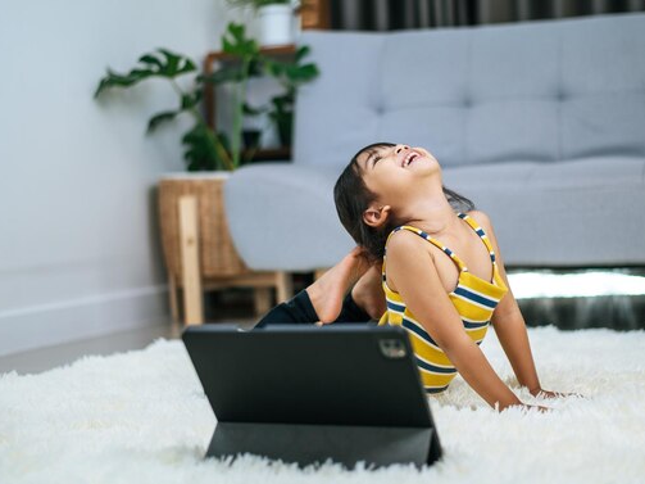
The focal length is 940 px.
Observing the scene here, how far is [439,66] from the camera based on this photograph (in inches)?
107

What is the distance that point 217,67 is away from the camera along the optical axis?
3.30 meters

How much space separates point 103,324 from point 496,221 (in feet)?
3.85

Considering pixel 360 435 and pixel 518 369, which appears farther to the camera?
pixel 518 369

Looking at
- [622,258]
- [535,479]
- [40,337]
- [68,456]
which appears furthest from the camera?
[40,337]

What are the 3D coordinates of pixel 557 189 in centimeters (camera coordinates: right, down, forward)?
(52, -12, 209)

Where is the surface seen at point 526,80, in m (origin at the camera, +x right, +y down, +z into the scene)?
(0.57, -0.45, 2.62)

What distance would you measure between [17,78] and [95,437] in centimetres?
139

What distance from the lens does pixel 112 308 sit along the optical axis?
270cm

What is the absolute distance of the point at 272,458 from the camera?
1.02 metres

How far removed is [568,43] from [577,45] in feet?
0.09

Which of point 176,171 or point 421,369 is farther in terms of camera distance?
point 176,171

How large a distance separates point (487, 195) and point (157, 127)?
4.07ft

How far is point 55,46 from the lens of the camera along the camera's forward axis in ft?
8.15

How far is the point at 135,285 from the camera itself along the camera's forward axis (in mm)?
2844

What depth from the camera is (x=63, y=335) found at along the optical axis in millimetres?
2490

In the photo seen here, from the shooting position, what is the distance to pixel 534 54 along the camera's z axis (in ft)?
8.65

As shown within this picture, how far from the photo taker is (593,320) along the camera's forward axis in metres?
2.44

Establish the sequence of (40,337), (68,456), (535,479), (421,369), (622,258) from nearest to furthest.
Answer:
(535,479) < (68,456) < (421,369) < (622,258) < (40,337)

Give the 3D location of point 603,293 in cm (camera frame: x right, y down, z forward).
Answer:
(91, 17, 302)

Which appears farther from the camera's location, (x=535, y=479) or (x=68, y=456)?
(x=68, y=456)

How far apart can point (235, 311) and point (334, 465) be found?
209 centimetres

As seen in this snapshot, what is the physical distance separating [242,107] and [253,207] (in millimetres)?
880
